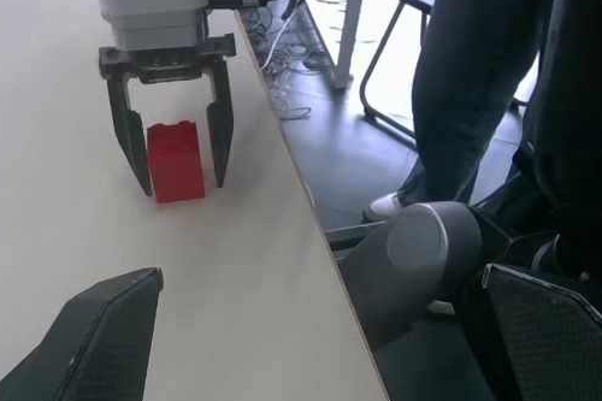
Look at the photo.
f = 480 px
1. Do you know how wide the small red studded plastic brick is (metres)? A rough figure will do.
0.03
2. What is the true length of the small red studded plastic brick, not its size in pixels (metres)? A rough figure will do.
0.05
